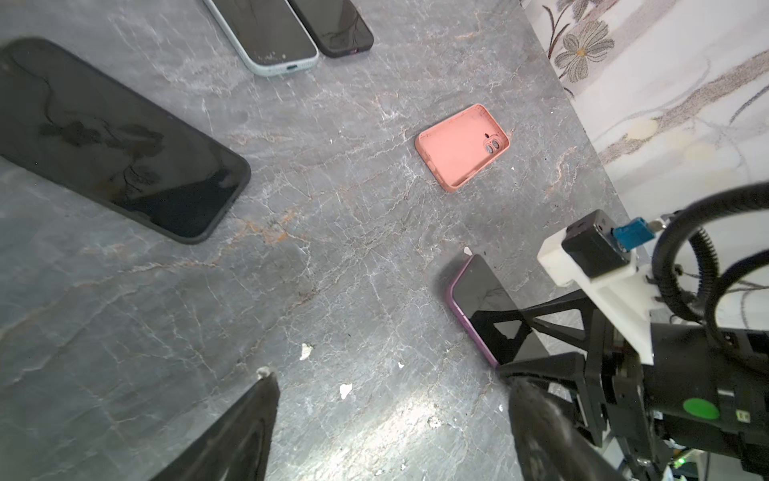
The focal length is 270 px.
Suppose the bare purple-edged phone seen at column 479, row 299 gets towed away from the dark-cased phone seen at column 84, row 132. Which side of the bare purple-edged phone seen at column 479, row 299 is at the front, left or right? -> right
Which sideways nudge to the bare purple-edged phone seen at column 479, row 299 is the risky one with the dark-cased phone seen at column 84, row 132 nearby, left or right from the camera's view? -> left
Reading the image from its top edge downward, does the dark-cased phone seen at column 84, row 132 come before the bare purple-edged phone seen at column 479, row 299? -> yes
